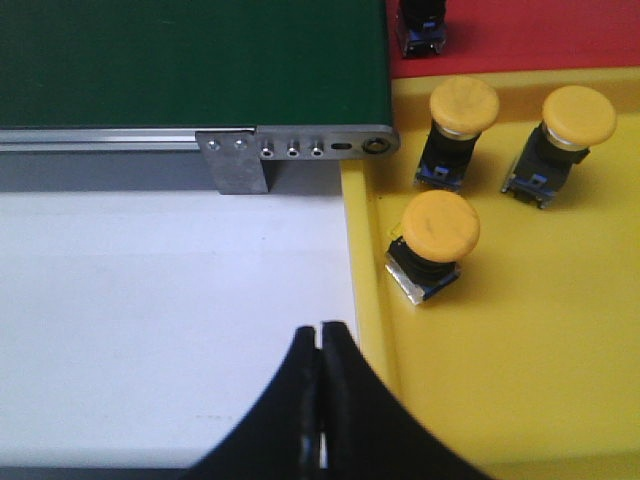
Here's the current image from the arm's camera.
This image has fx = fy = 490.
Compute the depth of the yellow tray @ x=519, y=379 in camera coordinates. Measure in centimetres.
about 27.8 cm
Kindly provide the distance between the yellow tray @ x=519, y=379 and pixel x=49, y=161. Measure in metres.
about 0.338 m
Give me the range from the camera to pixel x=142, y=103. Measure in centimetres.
about 28.1 cm
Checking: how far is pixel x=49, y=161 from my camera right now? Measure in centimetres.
about 35.1 cm
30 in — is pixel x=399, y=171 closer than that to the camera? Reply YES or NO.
YES
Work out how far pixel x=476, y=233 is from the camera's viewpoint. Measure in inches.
about 9.3 in
